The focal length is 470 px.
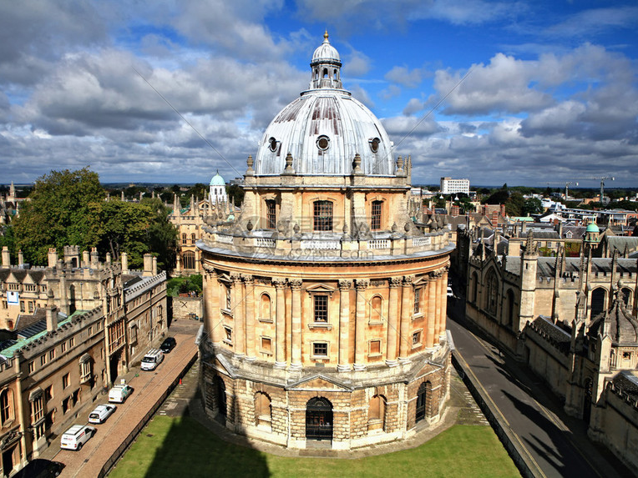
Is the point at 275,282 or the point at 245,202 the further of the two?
the point at 245,202

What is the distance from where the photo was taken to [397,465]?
97.6ft

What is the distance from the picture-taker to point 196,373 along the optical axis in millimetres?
43368

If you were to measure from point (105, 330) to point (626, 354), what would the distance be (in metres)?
40.1

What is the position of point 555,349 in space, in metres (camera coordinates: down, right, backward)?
(9.32, 20.01, -40.09)

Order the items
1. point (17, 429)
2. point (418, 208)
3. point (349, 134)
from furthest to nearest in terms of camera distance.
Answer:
point (418, 208)
point (349, 134)
point (17, 429)

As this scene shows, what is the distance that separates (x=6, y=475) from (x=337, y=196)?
2706 cm

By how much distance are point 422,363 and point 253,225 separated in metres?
16.1

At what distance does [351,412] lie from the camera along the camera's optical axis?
3103 centimetres

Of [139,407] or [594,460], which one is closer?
[594,460]

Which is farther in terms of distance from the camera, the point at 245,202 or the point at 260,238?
the point at 245,202

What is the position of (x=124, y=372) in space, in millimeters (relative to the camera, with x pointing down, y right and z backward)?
(12629, -18380, -43455)

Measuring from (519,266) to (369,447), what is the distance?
28.1 metres

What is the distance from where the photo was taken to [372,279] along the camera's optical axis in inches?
1227

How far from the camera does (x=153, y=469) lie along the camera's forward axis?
94.2ft

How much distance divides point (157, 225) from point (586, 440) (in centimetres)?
6623

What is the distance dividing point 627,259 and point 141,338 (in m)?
54.8

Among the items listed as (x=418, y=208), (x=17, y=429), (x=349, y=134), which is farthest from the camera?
(x=418, y=208)

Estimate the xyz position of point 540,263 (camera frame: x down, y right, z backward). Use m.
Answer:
(2.67, 24.50, -52.36)

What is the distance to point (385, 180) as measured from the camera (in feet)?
115

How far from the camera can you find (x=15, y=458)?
28.0 meters

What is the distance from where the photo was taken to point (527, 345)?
46.8 metres

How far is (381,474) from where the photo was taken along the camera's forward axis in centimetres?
2872
